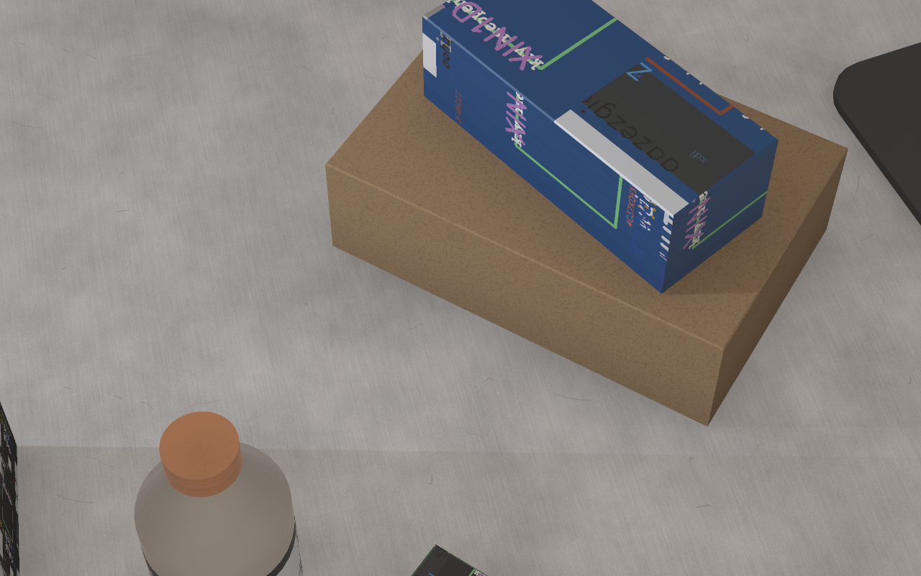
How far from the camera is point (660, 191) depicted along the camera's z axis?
30.28 inches

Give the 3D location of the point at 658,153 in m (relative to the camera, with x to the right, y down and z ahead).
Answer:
(0.089, -0.060, 0.783)

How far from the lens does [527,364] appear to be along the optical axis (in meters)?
0.862

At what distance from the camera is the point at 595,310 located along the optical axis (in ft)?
2.690

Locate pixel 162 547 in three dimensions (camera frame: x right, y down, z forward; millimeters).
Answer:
(-115, 100, 675)

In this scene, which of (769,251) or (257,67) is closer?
(769,251)

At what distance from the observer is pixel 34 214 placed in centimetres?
91.9

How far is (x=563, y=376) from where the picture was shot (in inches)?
33.76

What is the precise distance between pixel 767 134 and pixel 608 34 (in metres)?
0.093

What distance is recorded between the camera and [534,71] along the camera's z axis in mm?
813

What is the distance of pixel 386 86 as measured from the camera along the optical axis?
97.4 centimetres

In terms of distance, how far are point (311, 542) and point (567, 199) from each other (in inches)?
7.85

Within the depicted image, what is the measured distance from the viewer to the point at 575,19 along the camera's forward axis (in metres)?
0.833

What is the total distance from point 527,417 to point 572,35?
184mm

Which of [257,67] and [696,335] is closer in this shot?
[696,335]

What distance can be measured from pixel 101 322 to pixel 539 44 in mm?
260

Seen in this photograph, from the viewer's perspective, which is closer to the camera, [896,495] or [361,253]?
[896,495]
